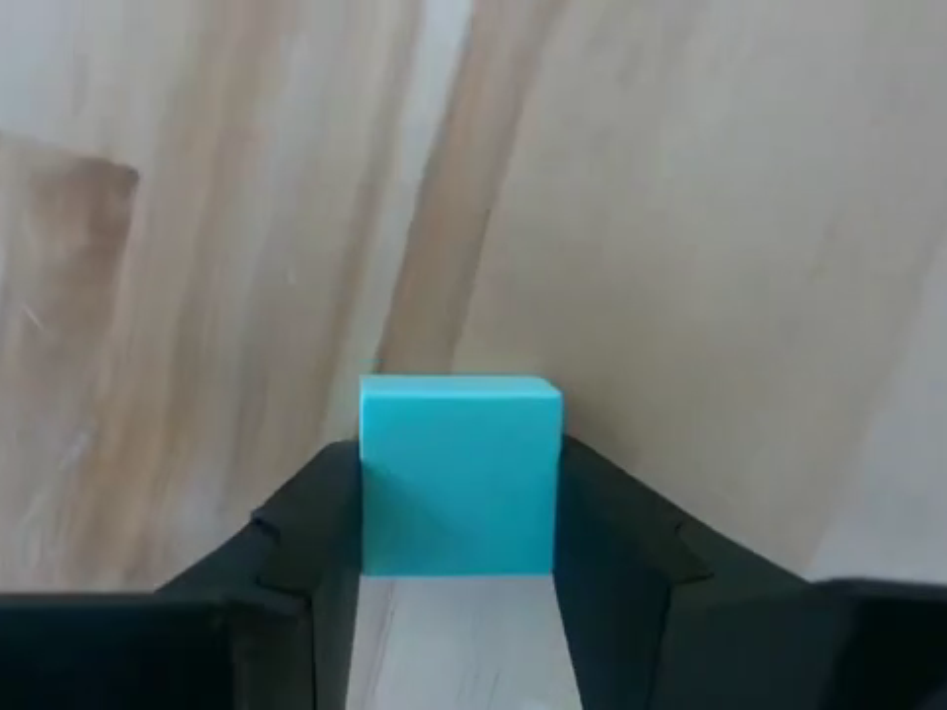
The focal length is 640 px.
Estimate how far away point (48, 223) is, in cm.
9.3
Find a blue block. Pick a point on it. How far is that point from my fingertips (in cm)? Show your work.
Where the fingertips would meet: pixel (455, 473), depth ≈ 11.0 cm
Blue block: pixel (458, 430), depth ≈ 8.9 cm
Ahead = object depth - fingertip depth = 8.9 - 11.0 = -2.1 cm
Right of the fingertips ≈ -0.1 cm
Down from the fingertips ≈ -0.9 cm
Distance = sqrt(ahead^2 + right^2 + down^2) = sqrt((-2.1)^2 + (-0.1)^2 + (-0.9)^2) = 2.3 cm
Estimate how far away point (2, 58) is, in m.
0.088
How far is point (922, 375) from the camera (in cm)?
10.0
